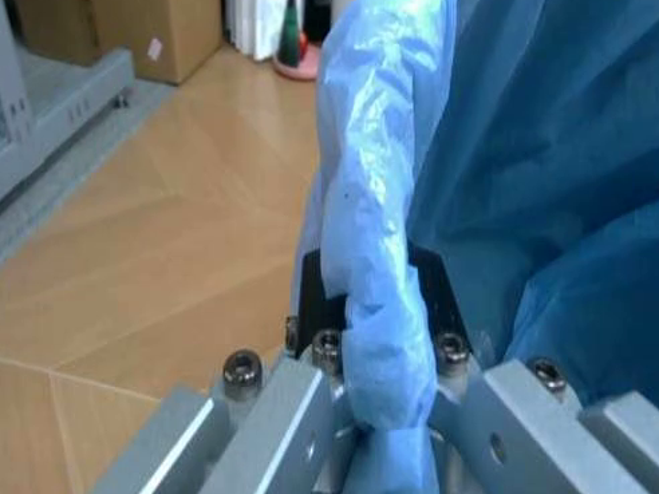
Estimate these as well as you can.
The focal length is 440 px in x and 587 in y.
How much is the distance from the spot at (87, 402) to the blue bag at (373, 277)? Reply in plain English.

They're about 62.2 centimetres apart.

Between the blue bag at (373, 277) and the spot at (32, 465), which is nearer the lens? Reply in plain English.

The nearer one is the blue bag at (373, 277).

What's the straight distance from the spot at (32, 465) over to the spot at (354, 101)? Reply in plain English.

roughly 61.1 centimetres

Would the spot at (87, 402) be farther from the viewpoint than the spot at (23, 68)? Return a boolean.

false

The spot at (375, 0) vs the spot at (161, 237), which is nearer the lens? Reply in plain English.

Pretty sure it's the spot at (375, 0).

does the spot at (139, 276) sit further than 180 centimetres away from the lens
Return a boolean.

false

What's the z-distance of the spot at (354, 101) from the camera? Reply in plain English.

About 9.9 centimetres from the camera.

